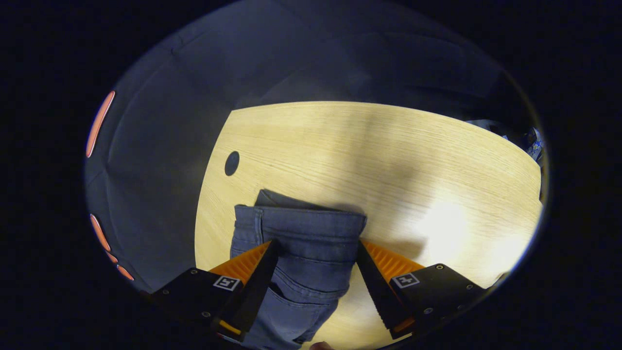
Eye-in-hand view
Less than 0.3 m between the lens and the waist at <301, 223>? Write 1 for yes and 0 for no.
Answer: 1
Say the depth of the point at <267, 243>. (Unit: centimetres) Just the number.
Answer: 14.0
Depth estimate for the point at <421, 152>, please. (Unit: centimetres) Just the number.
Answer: 14.1
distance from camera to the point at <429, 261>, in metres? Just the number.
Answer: 0.103
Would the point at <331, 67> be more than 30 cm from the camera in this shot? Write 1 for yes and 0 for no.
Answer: 1
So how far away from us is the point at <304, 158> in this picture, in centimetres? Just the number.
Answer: 21.5
